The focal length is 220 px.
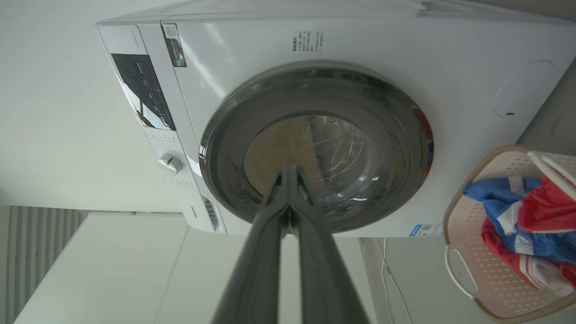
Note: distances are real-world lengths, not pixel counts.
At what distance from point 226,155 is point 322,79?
9.59 inches

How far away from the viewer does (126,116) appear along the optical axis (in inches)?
44.11

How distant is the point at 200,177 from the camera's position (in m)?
0.556

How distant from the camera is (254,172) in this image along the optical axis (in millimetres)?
533

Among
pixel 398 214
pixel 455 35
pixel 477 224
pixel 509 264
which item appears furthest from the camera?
pixel 398 214

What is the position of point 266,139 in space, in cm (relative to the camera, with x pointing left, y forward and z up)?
(4.1, 47.7, 4.2)

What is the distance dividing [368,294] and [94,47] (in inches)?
69.30

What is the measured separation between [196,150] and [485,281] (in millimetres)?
675

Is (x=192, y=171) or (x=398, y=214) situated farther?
(x=398, y=214)

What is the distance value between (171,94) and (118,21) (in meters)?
0.131

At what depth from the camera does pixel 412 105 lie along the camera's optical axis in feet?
1.173

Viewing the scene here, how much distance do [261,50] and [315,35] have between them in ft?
0.282

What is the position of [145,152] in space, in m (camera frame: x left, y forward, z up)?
(0.807, 1.272, 0.039)

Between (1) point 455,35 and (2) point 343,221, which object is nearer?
(1) point 455,35

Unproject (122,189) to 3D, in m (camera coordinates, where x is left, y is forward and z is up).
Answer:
(1.089, 1.466, -0.204)

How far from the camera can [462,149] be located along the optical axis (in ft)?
1.542

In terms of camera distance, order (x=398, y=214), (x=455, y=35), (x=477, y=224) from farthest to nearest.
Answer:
1. (x=398, y=214)
2. (x=477, y=224)
3. (x=455, y=35)

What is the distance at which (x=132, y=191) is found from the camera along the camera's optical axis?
4.861 feet

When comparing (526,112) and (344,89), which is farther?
(526,112)

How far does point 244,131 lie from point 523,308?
0.607 metres

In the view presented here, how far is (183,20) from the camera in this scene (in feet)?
1.083

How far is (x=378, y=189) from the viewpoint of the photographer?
526 millimetres

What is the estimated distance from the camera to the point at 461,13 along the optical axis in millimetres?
325
